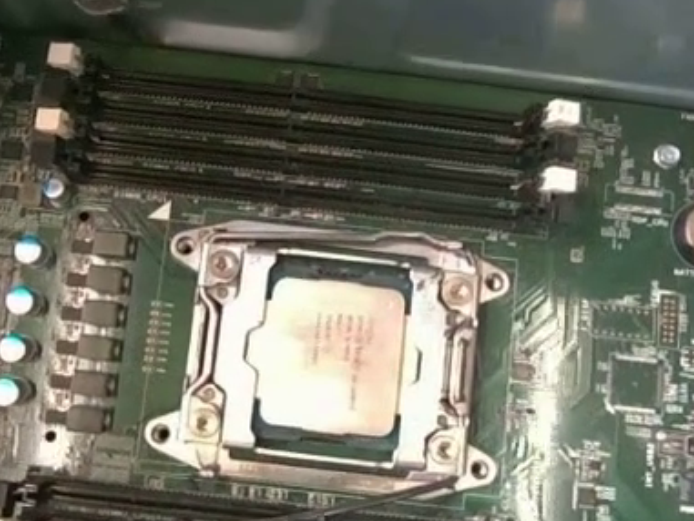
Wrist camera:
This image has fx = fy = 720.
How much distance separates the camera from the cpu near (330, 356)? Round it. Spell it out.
twenty-one centimetres
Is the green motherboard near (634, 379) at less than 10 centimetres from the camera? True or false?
false
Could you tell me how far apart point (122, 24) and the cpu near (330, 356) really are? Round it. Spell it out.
twelve centimetres
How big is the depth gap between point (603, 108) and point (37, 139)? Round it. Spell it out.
three centimetres
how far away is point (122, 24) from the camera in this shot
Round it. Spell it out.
twenty-two centimetres
